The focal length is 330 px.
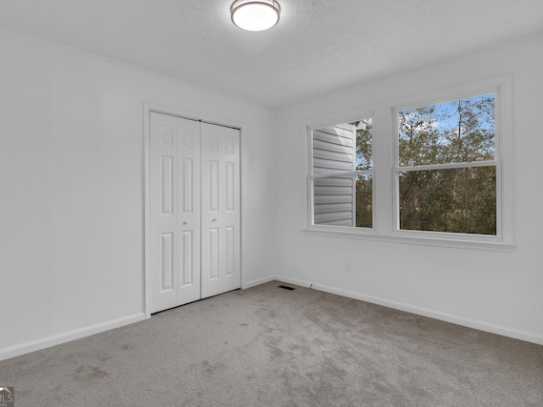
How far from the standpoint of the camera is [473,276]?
9.90 feet

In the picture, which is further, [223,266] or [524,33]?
[223,266]

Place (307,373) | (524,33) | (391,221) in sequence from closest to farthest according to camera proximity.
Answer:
(307,373), (524,33), (391,221)

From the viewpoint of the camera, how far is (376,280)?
3651 millimetres

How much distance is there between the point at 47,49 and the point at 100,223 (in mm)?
1476

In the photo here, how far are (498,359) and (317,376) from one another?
135 cm

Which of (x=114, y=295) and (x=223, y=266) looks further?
(x=223, y=266)

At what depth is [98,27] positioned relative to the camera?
239 cm

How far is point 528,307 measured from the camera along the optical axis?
9.04 ft

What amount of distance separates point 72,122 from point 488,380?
359cm

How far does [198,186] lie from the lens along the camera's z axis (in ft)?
12.1

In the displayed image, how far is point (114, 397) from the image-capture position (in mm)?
1924

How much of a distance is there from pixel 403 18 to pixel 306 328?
8.47ft

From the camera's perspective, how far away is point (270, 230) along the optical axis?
182 inches

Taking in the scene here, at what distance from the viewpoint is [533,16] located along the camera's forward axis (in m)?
2.41

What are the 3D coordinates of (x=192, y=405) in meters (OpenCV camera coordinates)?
(-0.45, 1.15, 1.86)

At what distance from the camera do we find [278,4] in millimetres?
2138

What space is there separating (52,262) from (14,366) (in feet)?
2.48

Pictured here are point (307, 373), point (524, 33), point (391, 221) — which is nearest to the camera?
point (307, 373)

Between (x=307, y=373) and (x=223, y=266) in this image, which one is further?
(x=223, y=266)

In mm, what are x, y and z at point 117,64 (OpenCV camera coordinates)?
(-1422, -1288, 2986)

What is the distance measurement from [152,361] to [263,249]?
93.6 inches

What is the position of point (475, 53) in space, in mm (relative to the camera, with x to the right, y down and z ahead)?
(1788, -1315, 2963)
